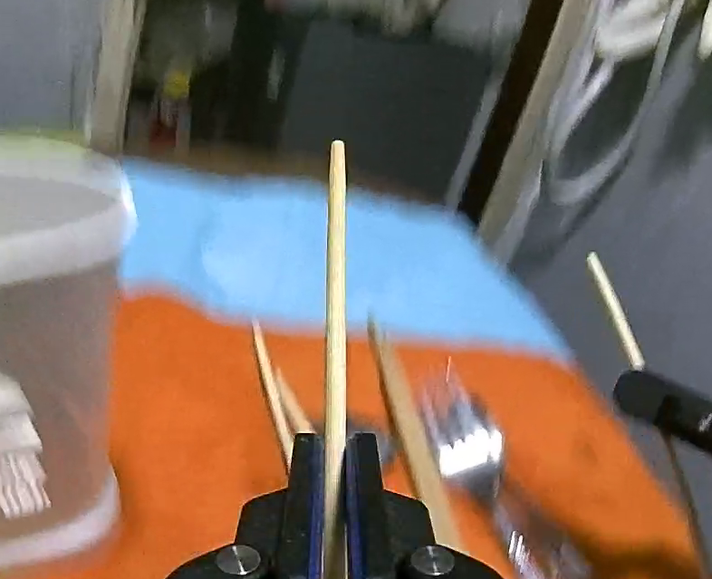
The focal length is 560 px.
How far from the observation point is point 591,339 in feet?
3.056

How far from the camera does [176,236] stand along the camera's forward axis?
32.6 cm

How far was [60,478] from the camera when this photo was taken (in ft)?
0.438

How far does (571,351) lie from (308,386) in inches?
32.41

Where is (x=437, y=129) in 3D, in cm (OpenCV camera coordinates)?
(19.3, -37.8, 126.8)

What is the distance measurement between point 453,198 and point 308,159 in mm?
409

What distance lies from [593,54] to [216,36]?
4.477 ft

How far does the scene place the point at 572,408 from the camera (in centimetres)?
32.3

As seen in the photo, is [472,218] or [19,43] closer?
[19,43]

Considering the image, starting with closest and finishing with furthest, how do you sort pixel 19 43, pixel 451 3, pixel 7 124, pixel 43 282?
pixel 43 282, pixel 19 43, pixel 7 124, pixel 451 3

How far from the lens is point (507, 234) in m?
1.003

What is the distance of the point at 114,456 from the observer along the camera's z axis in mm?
199

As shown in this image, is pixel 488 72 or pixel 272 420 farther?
pixel 488 72

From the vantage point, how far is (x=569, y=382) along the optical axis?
0.345 m

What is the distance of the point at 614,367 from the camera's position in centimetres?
87.9

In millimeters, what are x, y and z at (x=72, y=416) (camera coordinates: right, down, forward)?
(-73, 33, 128)

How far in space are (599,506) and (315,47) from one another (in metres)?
0.998

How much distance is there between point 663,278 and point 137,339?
0.815 m

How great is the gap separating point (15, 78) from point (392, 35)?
775 millimetres

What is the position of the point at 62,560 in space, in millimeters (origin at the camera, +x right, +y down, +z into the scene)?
(-93, 86, 144)

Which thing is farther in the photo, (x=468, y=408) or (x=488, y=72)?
(x=488, y=72)

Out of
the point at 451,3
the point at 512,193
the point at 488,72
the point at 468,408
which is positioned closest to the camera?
the point at 468,408

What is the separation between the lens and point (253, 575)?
7.6 centimetres
